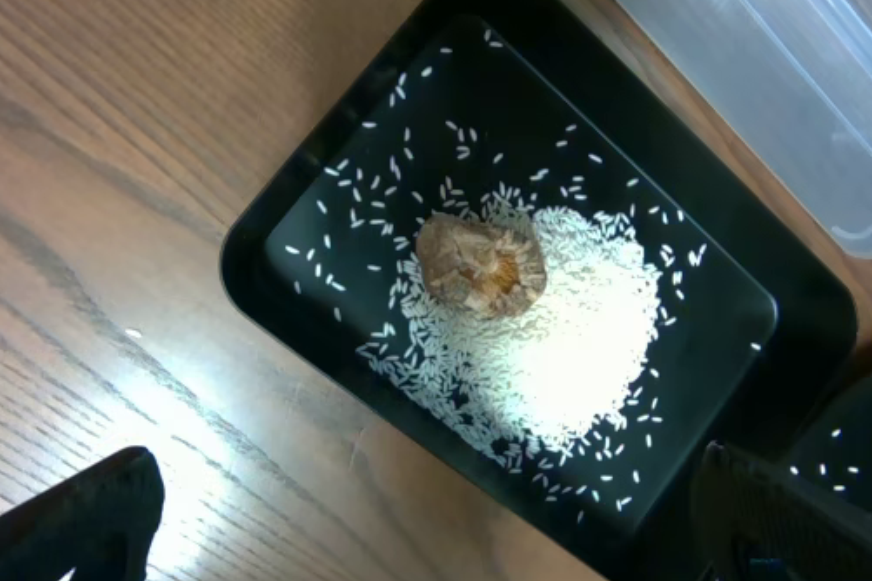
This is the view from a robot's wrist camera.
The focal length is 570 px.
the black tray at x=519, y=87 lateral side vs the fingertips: right
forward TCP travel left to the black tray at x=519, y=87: 8.8 inches
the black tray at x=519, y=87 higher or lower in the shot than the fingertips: higher
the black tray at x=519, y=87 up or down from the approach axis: up
